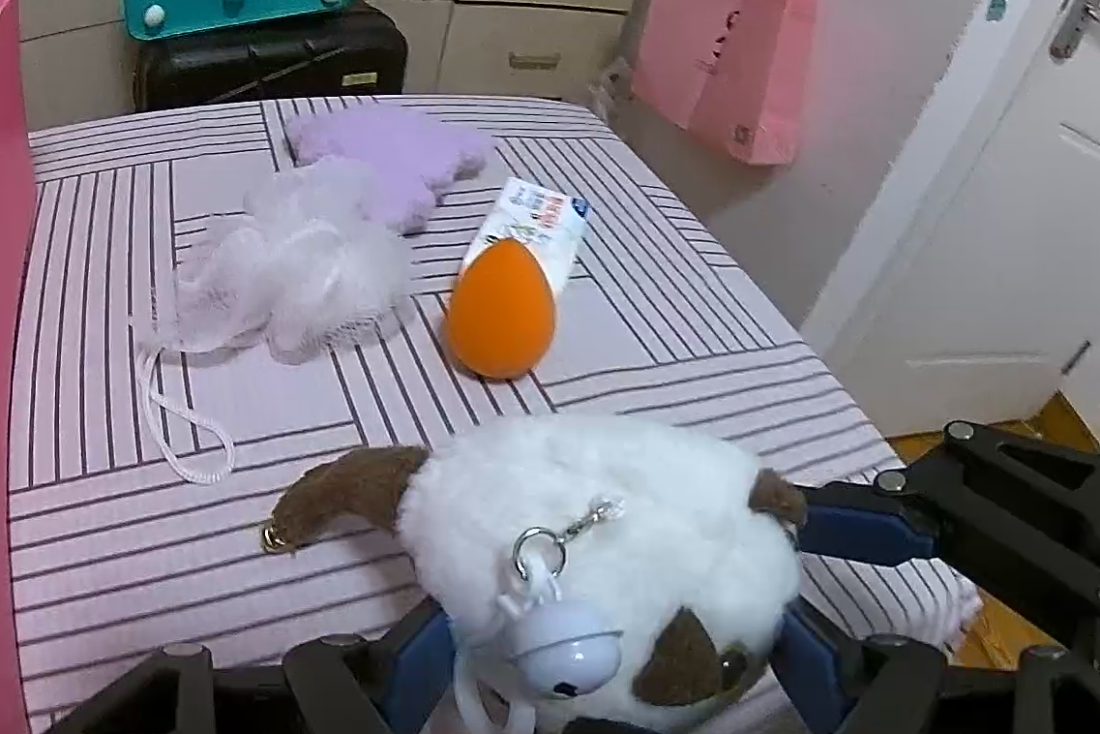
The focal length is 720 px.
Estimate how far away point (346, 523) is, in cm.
20.7
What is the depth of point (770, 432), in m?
0.294
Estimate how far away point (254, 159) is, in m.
0.318
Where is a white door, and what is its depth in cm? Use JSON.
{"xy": [1075, 128], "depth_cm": 83.3}
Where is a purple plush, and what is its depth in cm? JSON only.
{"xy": [398, 153], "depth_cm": 29.4}
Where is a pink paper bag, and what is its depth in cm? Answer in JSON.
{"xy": [732, 65], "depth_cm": 89.7}
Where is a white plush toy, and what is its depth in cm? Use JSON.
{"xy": [603, 534], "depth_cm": 13.3}
